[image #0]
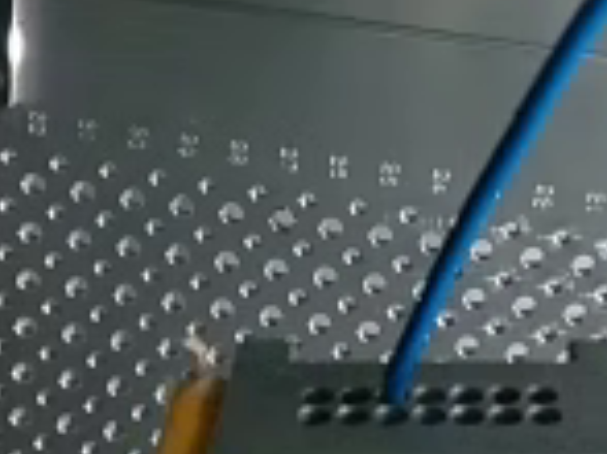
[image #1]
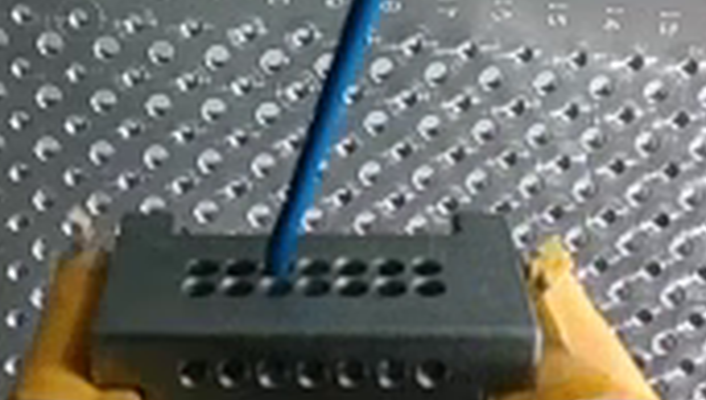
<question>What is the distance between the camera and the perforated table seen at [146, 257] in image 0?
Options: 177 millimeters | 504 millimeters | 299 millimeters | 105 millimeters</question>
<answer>504 millimeters</answer>
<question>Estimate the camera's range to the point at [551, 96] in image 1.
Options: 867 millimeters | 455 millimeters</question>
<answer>455 millimeters</answer>
